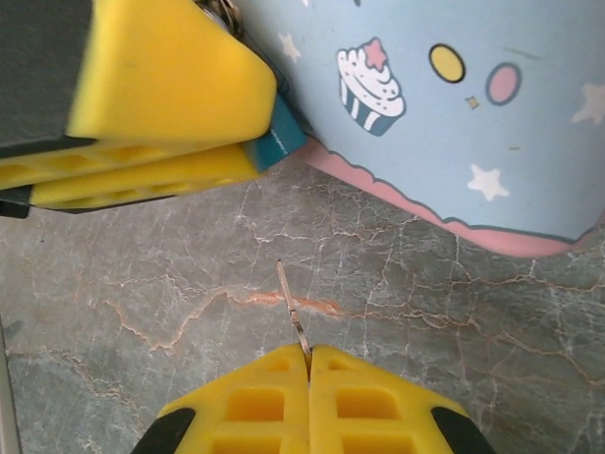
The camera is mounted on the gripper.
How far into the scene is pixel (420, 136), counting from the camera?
around 6.9 cm
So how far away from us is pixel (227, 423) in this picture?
around 6.1 cm
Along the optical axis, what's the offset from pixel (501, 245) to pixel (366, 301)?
around 7.7 cm
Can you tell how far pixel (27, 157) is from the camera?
around 6.8 cm
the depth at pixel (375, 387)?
around 7.2 cm
